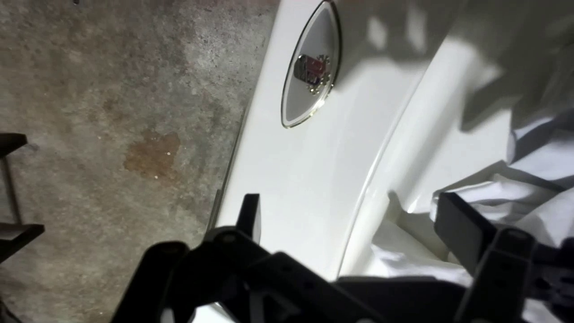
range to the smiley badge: Not in frame
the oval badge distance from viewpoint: 23.2 centimetres
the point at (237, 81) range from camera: 111.4 centimetres
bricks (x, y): No bricks in view
